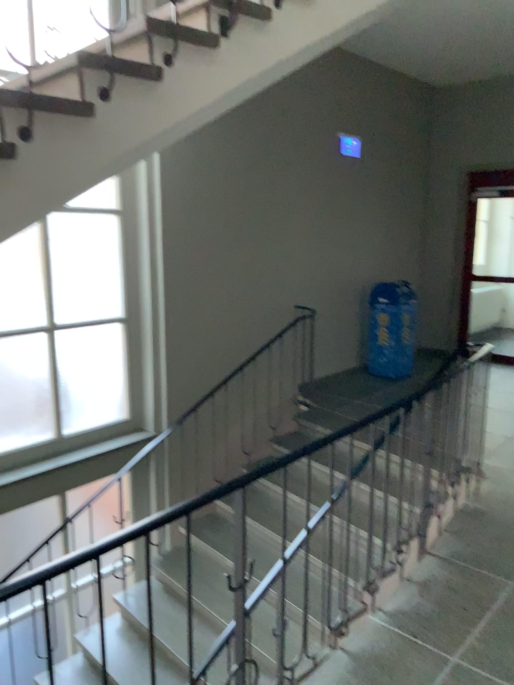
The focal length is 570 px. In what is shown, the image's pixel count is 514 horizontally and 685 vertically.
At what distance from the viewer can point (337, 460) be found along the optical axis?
460cm

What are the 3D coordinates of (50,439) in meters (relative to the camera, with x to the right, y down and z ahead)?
(-1.53, 0.78, 4.25)

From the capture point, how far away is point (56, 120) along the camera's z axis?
1.97 m

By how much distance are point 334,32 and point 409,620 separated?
2.64 metres

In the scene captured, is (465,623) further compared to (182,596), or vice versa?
(182,596)

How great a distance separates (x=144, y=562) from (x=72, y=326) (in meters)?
1.88

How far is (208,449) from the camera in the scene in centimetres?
489

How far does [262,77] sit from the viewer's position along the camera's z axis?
257cm

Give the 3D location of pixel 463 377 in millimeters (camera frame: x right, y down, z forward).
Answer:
(1300, 266, 3576)

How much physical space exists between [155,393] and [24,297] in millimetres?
1363

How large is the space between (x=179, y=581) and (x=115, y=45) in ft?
11.7

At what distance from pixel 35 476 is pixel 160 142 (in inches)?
110

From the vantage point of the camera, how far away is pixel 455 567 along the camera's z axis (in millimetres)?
2848

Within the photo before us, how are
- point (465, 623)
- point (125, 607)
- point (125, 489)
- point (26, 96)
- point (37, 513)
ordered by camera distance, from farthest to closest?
point (125, 489) → point (125, 607) → point (37, 513) → point (465, 623) → point (26, 96)

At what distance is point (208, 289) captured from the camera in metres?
4.90

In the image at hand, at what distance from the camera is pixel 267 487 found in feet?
15.3

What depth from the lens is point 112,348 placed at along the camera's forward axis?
4.57m

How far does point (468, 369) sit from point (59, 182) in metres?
2.70

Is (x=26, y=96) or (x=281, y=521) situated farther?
(x=281, y=521)

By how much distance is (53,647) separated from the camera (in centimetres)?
415

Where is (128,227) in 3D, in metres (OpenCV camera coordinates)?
(-1.01, -0.85, 4.52)

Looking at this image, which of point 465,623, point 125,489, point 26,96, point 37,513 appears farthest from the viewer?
point 125,489

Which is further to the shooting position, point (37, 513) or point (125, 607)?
point (125, 607)
